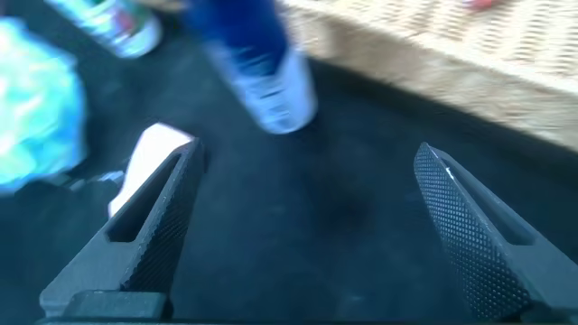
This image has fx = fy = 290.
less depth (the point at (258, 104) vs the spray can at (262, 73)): the spray can at (262, 73)
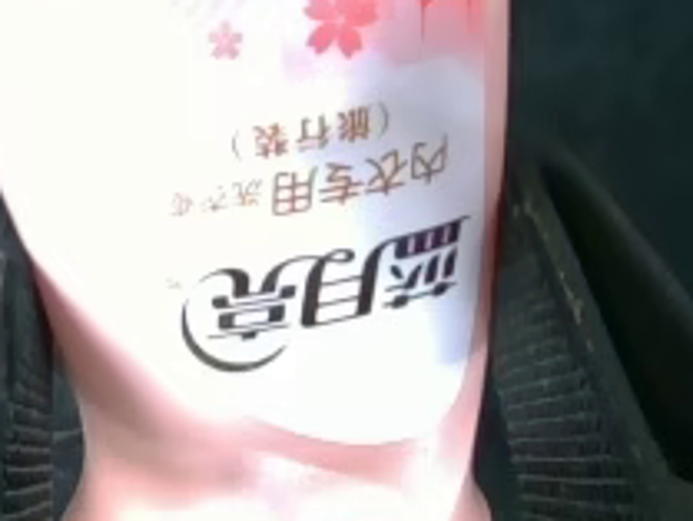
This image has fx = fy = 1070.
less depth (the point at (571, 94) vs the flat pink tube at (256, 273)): the flat pink tube at (256, 273)
